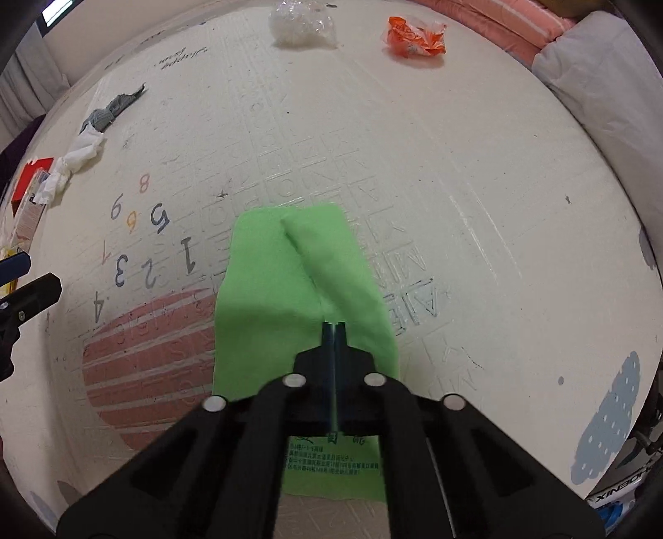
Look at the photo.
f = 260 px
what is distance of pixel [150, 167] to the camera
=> 16.9 cm
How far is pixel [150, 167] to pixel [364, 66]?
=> 23.5 cm
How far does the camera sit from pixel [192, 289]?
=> 13.5 cm
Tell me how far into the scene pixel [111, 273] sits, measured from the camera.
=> 13.9 cm
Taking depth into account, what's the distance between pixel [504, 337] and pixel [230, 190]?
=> 19.7 cm
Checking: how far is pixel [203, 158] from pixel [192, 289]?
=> 10.5 cm
